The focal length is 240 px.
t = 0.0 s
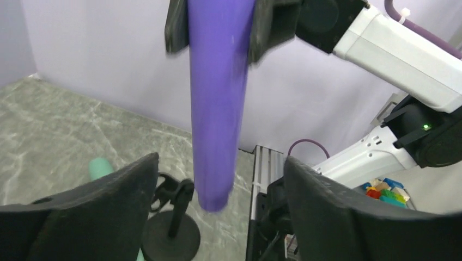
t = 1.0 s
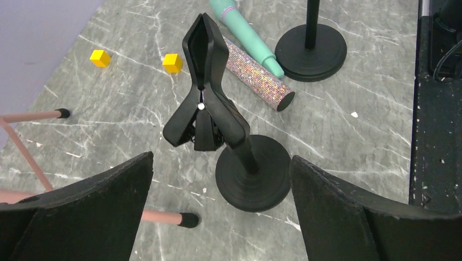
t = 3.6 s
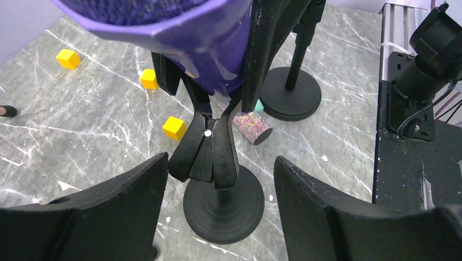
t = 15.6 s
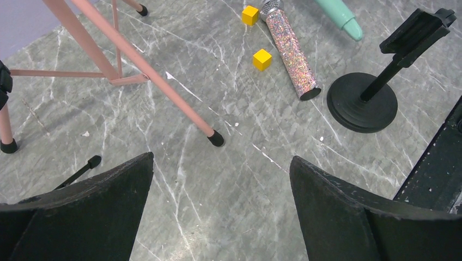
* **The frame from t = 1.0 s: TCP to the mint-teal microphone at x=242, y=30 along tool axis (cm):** 32
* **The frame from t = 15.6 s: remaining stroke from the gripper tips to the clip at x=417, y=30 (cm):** 15
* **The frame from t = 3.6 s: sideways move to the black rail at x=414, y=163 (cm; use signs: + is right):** 28
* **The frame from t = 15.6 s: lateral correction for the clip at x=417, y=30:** right
